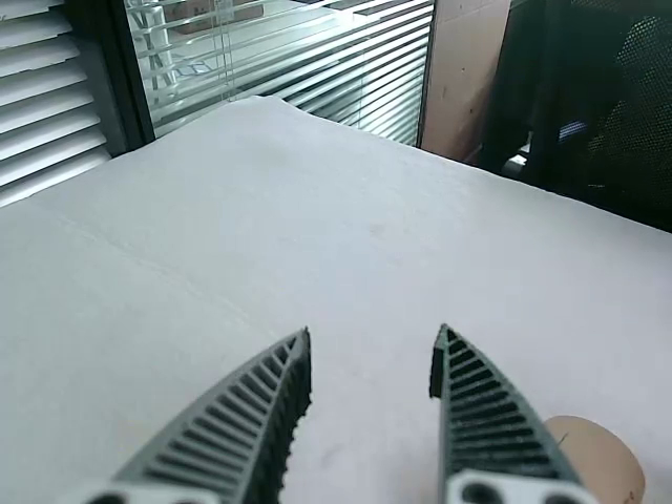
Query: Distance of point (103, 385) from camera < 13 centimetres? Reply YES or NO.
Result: NO
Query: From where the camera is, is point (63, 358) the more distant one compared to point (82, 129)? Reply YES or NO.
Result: NO
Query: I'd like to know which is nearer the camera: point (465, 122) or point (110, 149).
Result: point (110, 149)
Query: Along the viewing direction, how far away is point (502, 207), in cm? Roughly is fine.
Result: 45 centimetres
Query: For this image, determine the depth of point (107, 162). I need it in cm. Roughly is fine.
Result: 51 centimetres
